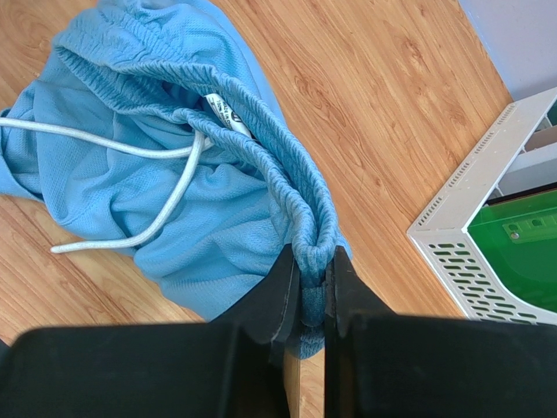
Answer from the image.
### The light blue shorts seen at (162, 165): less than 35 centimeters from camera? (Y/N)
Y

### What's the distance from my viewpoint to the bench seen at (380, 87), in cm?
47.8 centimeters

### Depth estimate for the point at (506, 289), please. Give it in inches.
15.9 inches

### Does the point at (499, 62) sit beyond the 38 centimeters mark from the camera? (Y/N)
Y

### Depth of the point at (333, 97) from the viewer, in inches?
17.5 inches

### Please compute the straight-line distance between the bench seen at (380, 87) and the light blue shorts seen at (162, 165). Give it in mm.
330 millimeters

